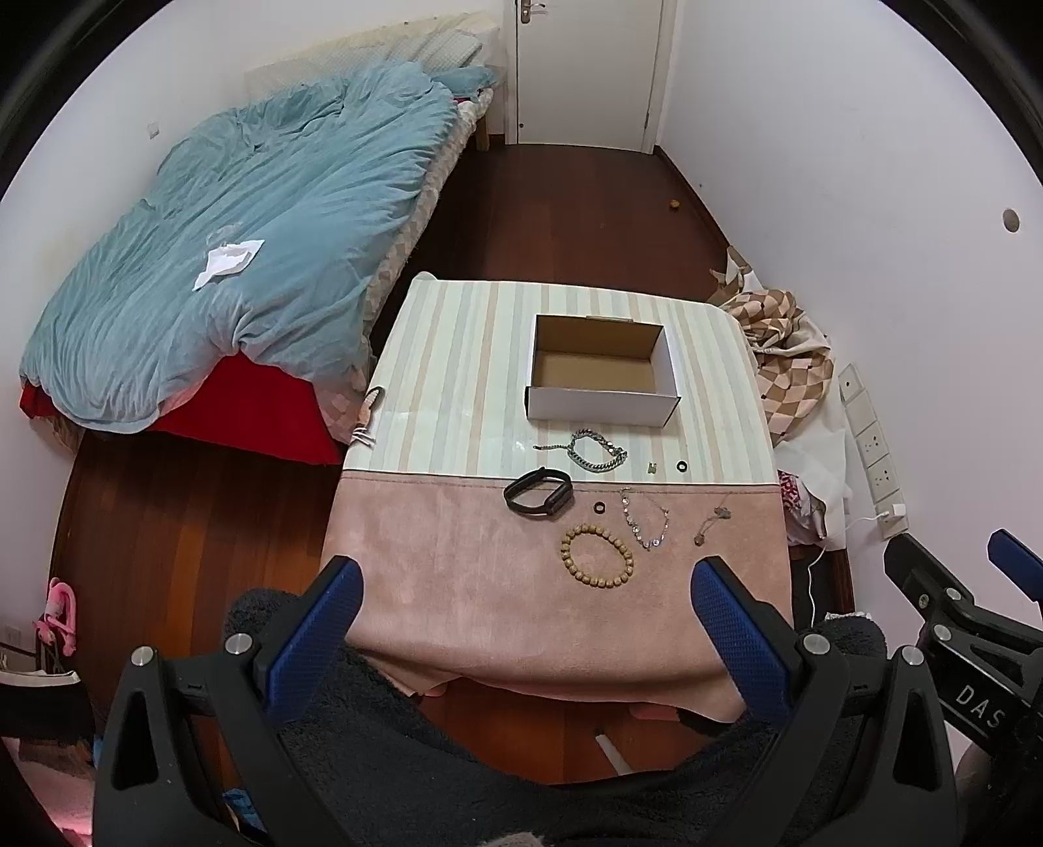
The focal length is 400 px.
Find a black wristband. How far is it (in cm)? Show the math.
Location: (559, 498)
Edges: (504, 491), (572, 491)
Size in the image = 572 - 504 = 68 px
Real size ≈ 7.7 cm
Depth = focal length × real size / size in the image = 400 × 7.7 / 68 = 45.3 cm
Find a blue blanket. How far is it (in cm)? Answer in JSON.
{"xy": [320, 169], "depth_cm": 67.0}
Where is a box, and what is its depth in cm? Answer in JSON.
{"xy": [592, 369], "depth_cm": 54.5}
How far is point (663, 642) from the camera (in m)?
0.373
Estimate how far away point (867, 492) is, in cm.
69.3
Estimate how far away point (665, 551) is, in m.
0.424
